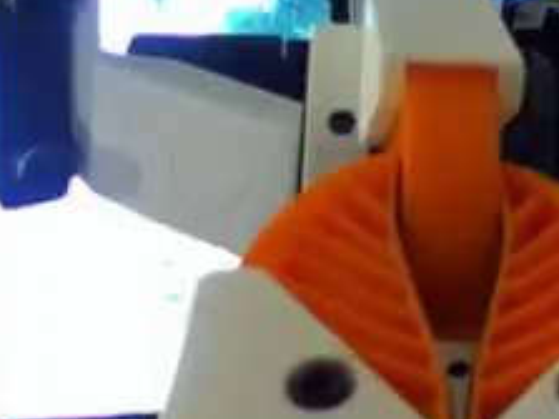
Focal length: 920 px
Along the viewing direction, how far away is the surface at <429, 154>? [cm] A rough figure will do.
15 cm
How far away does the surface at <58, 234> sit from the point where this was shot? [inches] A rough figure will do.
107 in
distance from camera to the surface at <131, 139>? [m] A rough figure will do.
0.33 m
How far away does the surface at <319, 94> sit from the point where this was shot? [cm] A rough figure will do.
26 cm
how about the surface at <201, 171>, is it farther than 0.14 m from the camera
yes
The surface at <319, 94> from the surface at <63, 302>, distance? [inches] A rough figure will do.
97 in
